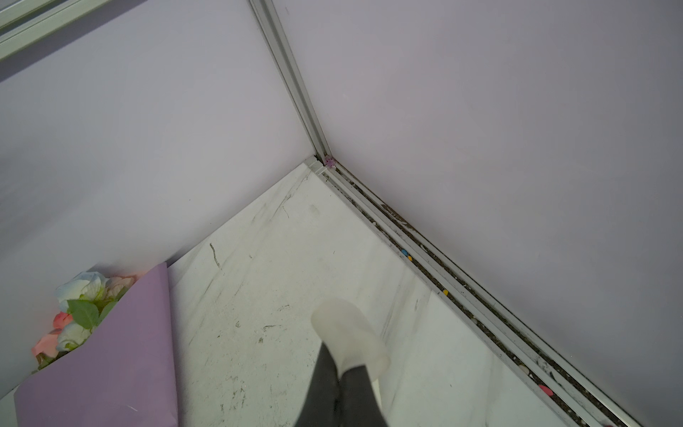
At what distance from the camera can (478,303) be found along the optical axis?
1.217ft

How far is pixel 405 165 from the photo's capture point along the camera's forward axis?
35.8 cm

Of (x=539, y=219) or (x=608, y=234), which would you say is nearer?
(x=608, y=234)

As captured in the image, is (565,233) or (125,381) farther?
(125,381)

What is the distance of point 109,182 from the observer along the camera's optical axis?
40.8cm

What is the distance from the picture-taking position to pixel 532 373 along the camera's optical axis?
301 millimetres

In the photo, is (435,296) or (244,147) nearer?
(435,296)

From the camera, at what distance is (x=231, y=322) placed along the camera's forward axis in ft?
1.394

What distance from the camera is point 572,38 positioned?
135 millimetres

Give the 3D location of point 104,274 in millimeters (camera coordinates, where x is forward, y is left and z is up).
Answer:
(484, 470, -128)

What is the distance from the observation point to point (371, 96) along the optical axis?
324 mm

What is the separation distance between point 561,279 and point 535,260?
2.6cm

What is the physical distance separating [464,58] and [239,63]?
38.1 centimetres

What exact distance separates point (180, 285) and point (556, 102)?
61.8cm

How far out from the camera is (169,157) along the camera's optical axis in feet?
1.445

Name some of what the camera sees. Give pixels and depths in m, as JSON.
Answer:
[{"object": "bouquet", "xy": [111, 362], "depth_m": 0.404}, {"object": "cream ribbon", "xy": [349, 333], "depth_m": 0.089}]

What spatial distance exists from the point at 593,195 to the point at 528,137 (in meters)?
0.058

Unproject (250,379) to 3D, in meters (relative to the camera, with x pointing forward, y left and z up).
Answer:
(0.367, 0.132, -0.248)
